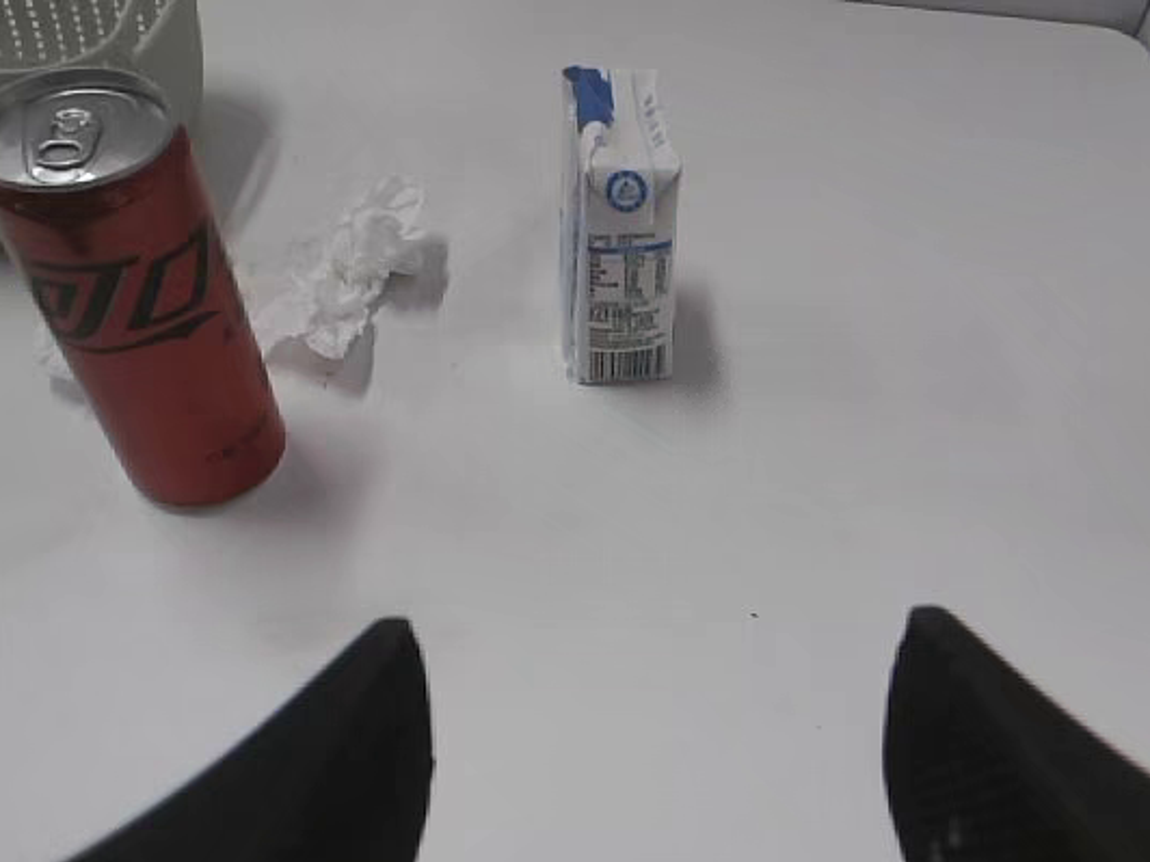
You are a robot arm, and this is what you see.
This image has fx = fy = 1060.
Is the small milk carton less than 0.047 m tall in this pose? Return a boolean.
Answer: False
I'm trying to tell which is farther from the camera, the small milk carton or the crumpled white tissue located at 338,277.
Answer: crumpled white tissue
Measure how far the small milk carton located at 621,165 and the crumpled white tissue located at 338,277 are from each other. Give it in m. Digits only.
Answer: 0.146
